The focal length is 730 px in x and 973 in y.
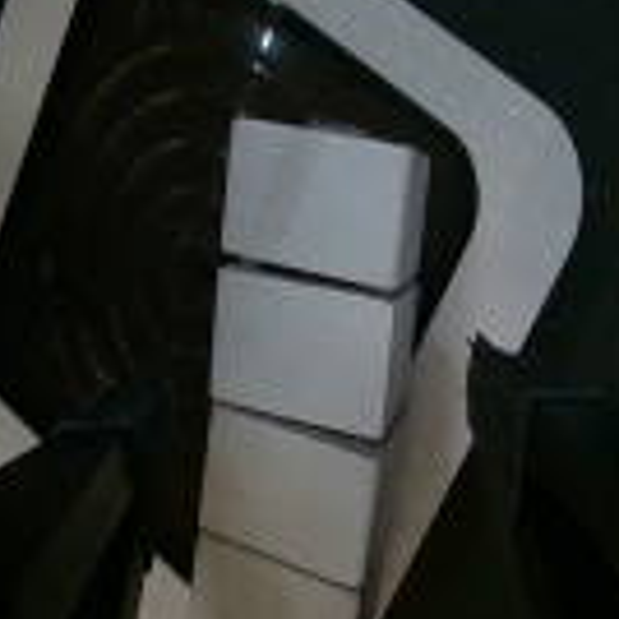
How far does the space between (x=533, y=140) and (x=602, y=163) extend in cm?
2.1

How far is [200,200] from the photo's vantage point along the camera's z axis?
20.0cm

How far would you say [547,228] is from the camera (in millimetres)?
175

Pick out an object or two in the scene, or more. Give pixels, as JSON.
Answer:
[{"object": "white sushi roll", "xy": [311, 362]}]

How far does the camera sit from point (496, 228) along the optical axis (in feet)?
0.583

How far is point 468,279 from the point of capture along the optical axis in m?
0.180

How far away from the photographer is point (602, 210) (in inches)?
7.20

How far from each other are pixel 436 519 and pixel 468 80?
9.0cm

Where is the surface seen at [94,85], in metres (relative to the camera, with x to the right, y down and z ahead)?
(-0.062, -0.048, 0.206)

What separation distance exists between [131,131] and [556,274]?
4.66 inches

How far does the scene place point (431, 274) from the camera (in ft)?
0.608

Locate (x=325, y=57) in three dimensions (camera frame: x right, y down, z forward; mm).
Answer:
(4, -49, 189)

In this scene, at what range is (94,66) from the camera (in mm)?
210

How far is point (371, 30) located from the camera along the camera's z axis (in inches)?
7.19
